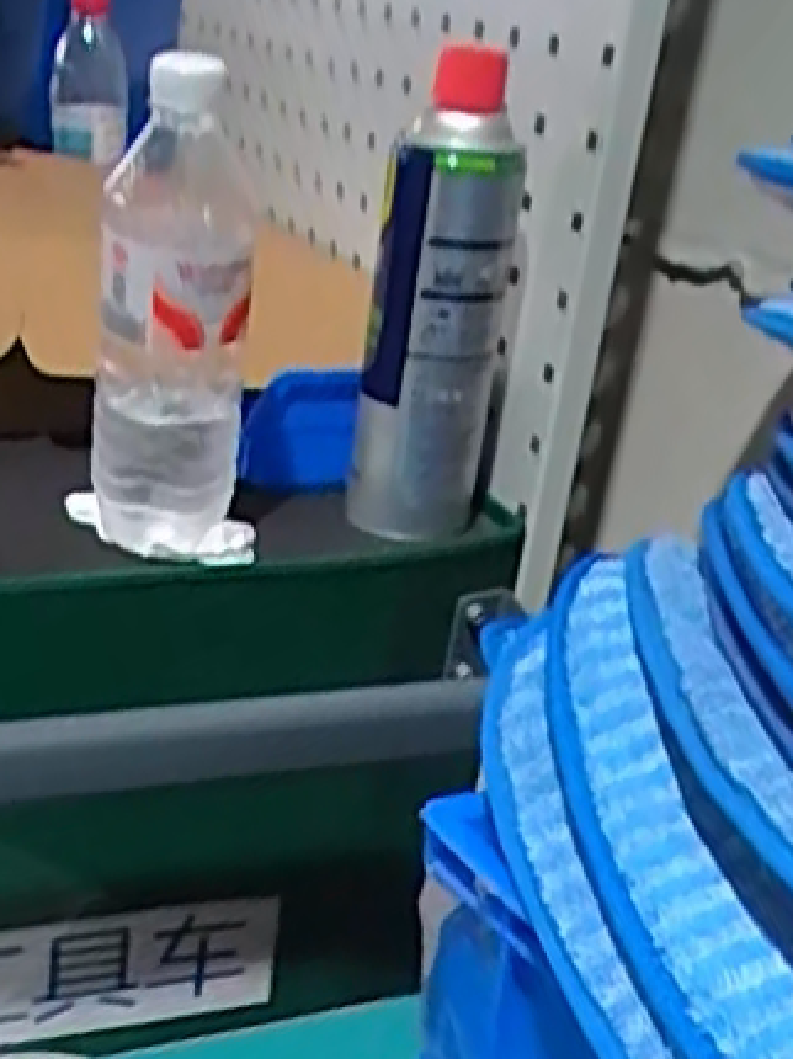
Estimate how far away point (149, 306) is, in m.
0.613
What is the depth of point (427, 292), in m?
0.667
